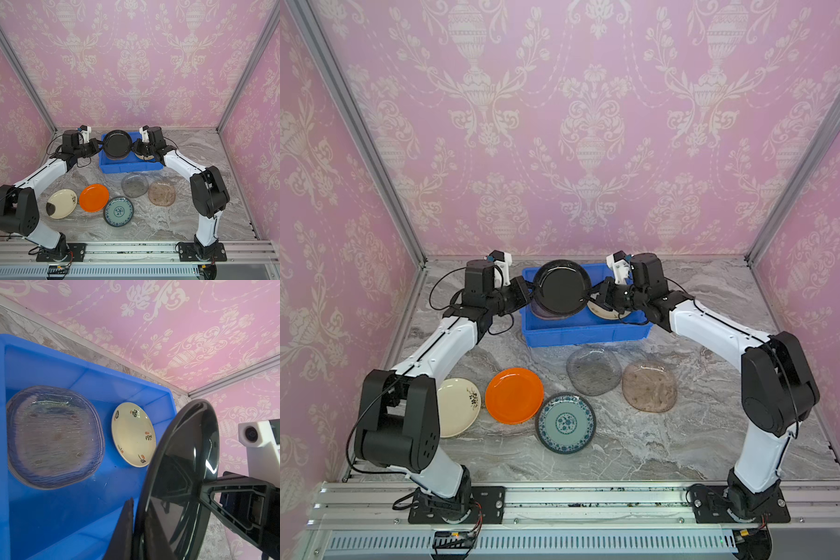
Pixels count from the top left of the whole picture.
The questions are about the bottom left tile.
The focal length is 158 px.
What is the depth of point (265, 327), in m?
0.48
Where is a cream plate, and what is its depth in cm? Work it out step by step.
Position in the image: (132, 434)
Edge pixels: (123, 402), (143, 466)
Apparent size = √((143 − 123)² + (466 − 402)²) = 67 px
True size ≈ 15.1 cm
Depth = focal length × true size / apparent size = 158 × 15.1 / 67 = 35.6 cm
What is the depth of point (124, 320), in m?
0.37
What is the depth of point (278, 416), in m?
0.63
